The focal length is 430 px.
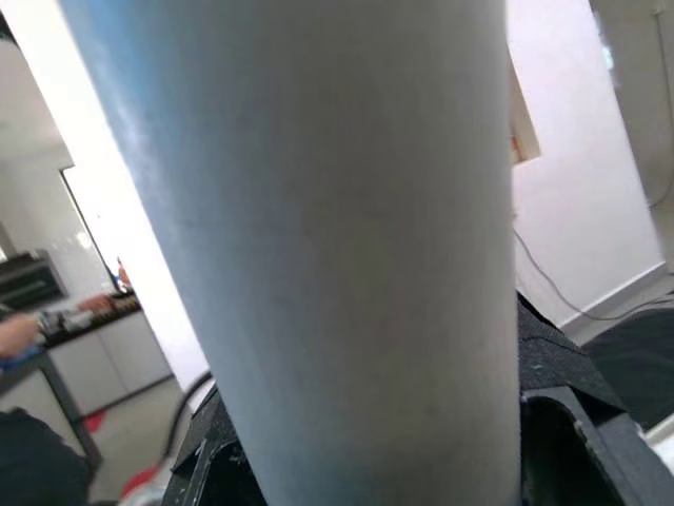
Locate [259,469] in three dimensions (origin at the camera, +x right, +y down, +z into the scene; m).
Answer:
(-0.011, 0.031, 0.060)

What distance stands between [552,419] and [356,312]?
3.6 cm

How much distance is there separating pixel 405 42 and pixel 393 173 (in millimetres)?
12

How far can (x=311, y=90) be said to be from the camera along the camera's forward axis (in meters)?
0.040

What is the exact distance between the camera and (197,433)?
7.0 centimetres

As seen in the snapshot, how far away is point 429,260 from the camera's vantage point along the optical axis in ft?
0.158

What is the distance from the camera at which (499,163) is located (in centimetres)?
5.1

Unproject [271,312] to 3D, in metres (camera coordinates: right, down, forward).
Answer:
(-0.008, 0.008, 0.050)

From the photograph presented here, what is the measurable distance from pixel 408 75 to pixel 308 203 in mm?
16

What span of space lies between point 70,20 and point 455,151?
0.044 meters

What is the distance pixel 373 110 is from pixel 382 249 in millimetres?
14

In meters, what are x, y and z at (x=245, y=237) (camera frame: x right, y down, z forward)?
(-0.010, -0.001, 0.047)

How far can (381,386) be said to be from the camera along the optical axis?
0.171 ft

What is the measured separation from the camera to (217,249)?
0.049 metres

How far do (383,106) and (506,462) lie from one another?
0.052m

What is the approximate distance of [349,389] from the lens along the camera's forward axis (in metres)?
0.052

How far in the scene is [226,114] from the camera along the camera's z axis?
0.041 meters

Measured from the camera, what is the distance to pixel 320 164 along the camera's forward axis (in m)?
0.043
